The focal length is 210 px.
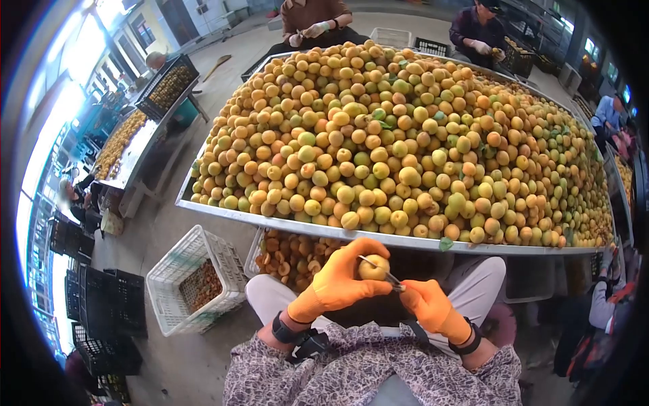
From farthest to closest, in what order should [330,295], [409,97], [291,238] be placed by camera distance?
[291,238]
[409,97]
[330,295]

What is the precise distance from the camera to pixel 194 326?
69.2cm

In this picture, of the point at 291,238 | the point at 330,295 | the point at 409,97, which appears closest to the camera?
the point at 330,295

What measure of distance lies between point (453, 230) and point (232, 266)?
87.6 cm

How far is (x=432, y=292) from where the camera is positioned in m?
0.26

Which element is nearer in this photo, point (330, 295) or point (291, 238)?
point (330, 295)

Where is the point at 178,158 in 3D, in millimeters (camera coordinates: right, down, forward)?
(-1209, -348, 1272)

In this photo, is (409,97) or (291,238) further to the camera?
(291,238)

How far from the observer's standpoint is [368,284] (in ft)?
0.82

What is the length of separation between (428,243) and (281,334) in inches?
14.97

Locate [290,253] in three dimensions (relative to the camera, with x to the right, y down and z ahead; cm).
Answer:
(-15.3, 18.4, 71.9)

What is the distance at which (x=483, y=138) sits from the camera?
45.9 cm

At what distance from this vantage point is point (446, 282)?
0.57m

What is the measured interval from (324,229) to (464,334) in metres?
0.38

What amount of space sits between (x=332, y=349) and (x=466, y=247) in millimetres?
391

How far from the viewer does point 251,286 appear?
0.53 metres

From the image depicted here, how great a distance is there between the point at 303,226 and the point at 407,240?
0.26 meters

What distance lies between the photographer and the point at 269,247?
71.6 cm

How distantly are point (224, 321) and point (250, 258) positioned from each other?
1.672 feet

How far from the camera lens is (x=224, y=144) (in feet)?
1.91

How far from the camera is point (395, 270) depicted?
34.24 inches

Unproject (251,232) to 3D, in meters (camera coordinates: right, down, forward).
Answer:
(-0.426, 0.157, 1.018)
